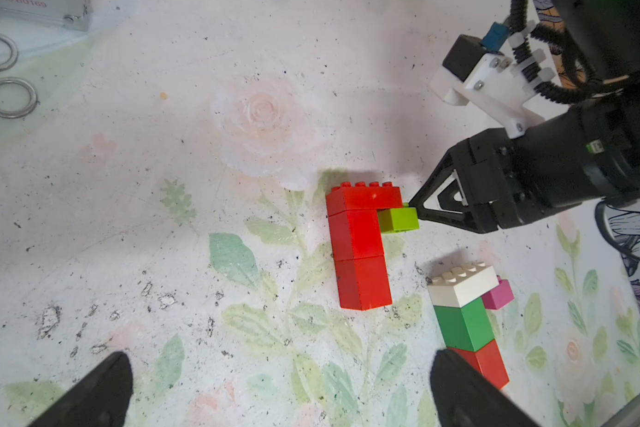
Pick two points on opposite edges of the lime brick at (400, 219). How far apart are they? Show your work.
Actual size ≈ 3.6 cm
Opposite edges: (379, 223), (417, 217)
Size in pixels = √((417 - 379)² + (223 - 217)²) = 38 px
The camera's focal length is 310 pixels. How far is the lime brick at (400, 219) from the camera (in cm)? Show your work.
Depth = focal length · actual size / size in pixels = 310 · 3.6 / 38 = 29.4 cm
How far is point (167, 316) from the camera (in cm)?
22.2
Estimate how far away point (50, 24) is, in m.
0.234
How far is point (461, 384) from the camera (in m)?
0.083
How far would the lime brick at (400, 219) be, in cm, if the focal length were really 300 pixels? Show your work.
Depth = focal length · actual size / size in pixels = 300 · 3.6 / 38 = 28.4 cm
